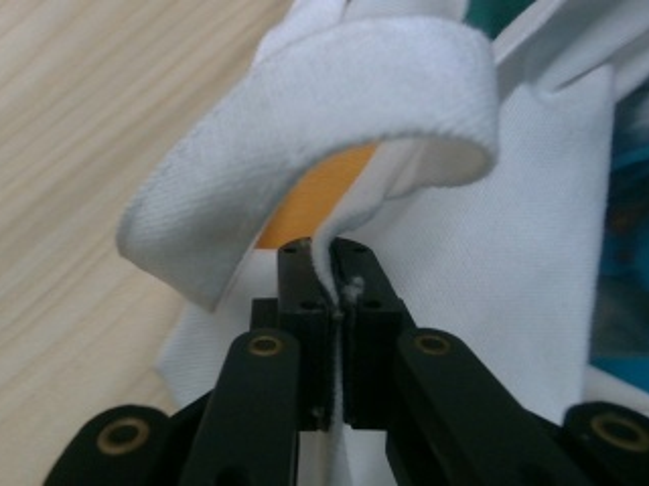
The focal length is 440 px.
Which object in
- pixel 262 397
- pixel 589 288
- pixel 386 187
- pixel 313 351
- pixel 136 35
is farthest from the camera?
pixel 136 35

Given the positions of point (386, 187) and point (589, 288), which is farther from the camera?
point (589, 288)

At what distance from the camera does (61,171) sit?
0.15 meters

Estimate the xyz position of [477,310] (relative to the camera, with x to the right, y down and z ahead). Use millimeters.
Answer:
(47, 21, 139)

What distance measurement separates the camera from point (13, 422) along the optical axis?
0.13 metres

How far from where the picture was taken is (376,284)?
0.291 feet

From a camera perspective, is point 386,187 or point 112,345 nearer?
point 386,187

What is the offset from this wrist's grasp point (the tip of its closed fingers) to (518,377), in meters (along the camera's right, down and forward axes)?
(0.057, 0.032, 0.020)

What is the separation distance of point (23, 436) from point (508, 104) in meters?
0.20

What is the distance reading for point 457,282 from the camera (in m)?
0.14

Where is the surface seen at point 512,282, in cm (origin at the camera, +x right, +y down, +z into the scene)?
(5.7, 1.2, 14.1)

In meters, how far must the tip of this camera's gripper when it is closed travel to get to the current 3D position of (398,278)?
0.04

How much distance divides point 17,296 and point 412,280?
0.436 ft

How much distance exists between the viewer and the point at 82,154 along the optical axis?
15.6 cm

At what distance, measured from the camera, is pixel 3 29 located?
0.531ft

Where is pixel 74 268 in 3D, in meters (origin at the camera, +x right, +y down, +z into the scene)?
(-0.088, 0.009, 0.147)

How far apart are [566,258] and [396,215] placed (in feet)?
0.17

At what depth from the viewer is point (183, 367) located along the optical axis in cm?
13.4

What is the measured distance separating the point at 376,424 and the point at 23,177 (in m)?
0.15

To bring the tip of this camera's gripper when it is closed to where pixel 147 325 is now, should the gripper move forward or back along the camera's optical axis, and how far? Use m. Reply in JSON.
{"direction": "forward", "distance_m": 0.033}

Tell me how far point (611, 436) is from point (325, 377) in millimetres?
42

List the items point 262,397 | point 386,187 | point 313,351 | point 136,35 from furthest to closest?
point 136,35 > point 386,187 > point 313,351 > point 262,397

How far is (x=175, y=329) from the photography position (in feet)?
0.47

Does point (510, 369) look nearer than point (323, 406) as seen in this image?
No

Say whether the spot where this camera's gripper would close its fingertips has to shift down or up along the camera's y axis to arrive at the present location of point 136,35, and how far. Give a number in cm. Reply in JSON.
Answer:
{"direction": "up", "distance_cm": 9.2}

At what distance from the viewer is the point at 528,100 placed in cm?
15.7

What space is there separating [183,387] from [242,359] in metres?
0.08
